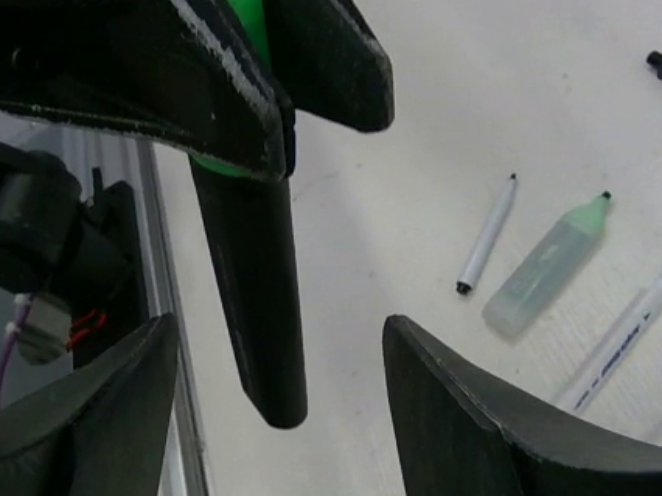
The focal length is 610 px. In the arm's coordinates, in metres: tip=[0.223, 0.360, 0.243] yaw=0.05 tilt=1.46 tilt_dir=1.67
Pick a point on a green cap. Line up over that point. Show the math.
Green cap: at (588, 216)
Going straight down, the gripper lands at: (278, 299)
Error right in the image ≈ 0.087 m
Error up in the image ≈ 0.128 m
Image right, in the arm's axes = (cos(yaw), sin(yaw)) = (cos(0.05), sin(0.05)) = (0.999, 0.050)
Image up, in the arm's axes = (-sin(yaw), cos(yaw)) = (-0.050, 0.999)
Move = error right × image right + error up × image up = 0.087 × (0.999, 0.050) + 0.128 × (-0.050, 0.999) = (0.081, 0.132) m
Goal = tip + move = (0.223, 0.360) + (0.081, 0.132) = (0.304, 0.492) m
Length of the move = √(0.081² + 0.132²) = 0.155 m
Lined up already (within 0.02 m)? 0.155 ≥ 0.02, so no
